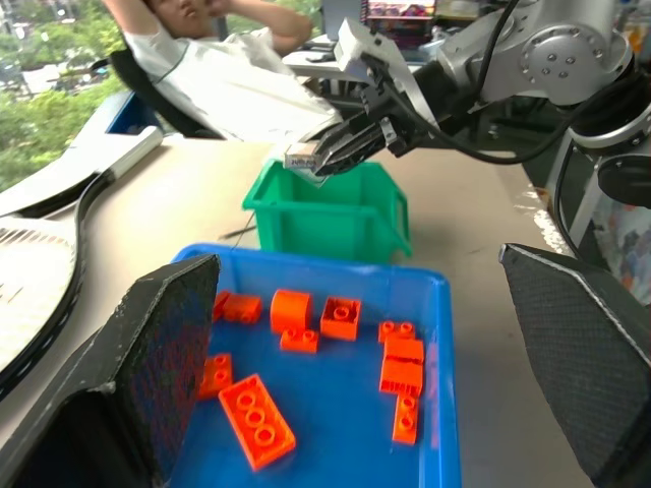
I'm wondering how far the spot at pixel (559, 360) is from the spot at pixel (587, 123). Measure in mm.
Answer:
~287 mm
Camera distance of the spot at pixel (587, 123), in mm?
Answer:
~292 mm
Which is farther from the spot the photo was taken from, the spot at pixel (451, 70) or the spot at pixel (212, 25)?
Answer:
the spot at pixel (212, 25)
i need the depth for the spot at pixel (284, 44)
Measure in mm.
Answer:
~1140 mm
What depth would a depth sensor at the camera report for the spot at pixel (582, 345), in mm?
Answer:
~68 mm
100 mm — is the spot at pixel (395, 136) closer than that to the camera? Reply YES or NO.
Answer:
NO
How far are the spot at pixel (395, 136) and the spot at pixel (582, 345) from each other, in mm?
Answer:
~235 mm
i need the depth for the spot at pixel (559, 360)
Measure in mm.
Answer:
~75 mm
